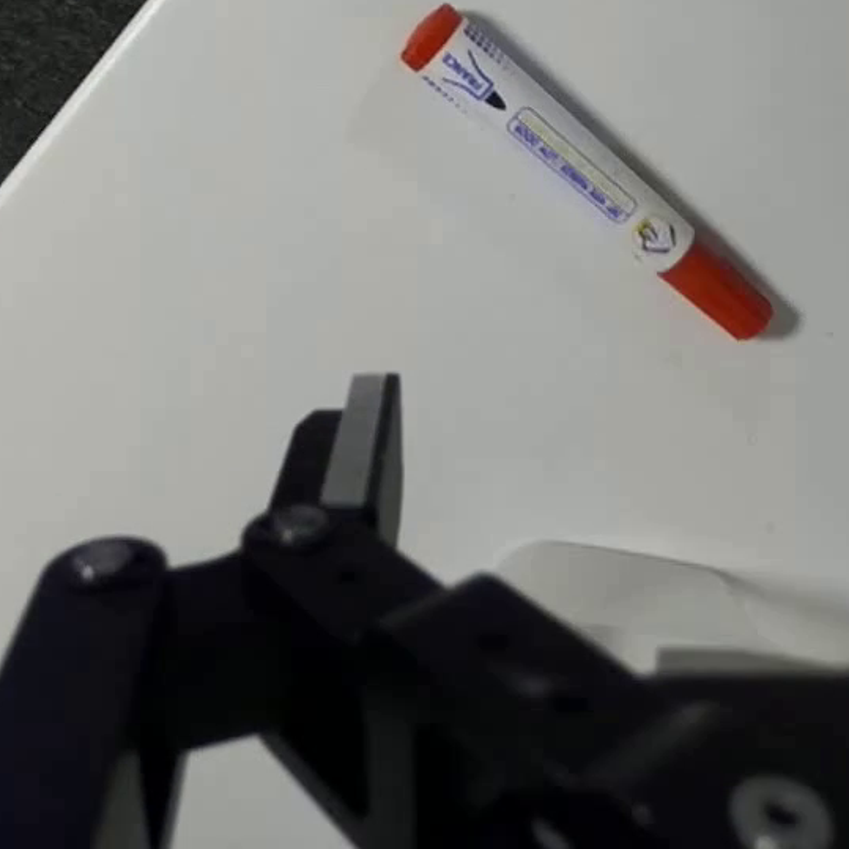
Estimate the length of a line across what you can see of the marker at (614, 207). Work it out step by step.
True span ≈ 13.5 cm
Endpoints: (421, 23), (751, 337)
Span in pixels = sqrt((751 - 421)^2 + (337 - 23)^2) = 456 px
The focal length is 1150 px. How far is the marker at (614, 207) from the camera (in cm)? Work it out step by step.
Distance from the camera = focal length * true span / span in pixels = 1150 * 13.5 / 456 = 34.0 cm
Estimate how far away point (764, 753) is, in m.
0.079
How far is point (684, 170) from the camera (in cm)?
33.3
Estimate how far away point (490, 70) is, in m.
0.315
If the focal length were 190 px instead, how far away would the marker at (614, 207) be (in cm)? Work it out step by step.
Distance from the camera = focal length * true span / span in pixels = 190 * 13.5 / 456 = 5.6 cm
